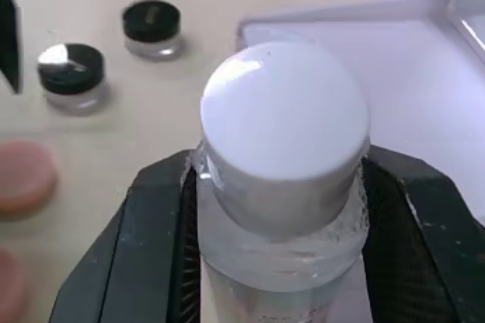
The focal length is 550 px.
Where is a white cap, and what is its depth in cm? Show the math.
Location: (283, 108)
Endpoints: (284, 42), (284, 235)
Size in the image = 235 - 42 = 193 px
Actual size ≈ 2.8 cm
Depth = focal length × actual size / size in the image = 550 × 2.8 / 193 = 8.0 cm
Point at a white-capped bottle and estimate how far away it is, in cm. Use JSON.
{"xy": [283, 218], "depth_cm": 7.5}
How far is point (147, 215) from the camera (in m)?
0.074
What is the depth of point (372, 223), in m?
0.087
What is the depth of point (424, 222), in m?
0.071
